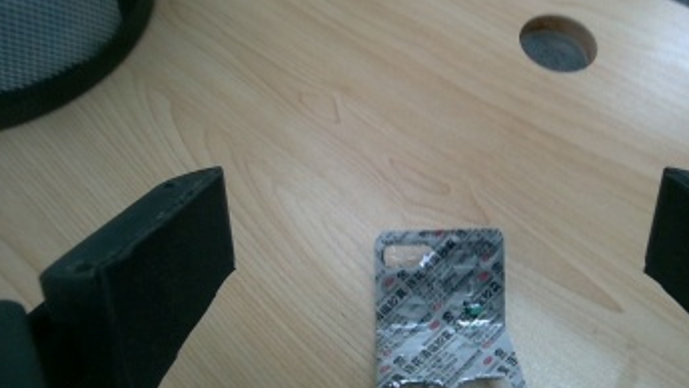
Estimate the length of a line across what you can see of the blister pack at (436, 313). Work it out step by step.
Real size ≈ 5.7 cm
Edge pixels: (376, 315), (504, 312)
Size in pixels = √((504 - 376)² + (315 - 312)²) = 128 px
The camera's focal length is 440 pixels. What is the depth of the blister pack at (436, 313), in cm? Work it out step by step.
Distance from the camera = focal length · real size / size in pixels = 440 · 5.7 / 128 = 19.6 cm
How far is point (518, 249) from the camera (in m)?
0.214
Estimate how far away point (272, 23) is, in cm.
28.4
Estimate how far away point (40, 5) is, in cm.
21.9
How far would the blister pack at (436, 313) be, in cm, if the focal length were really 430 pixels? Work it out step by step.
Distance from the camera = focal length · real size / size in pixels = 430 · 5.7 / 128 = 19.1 cm
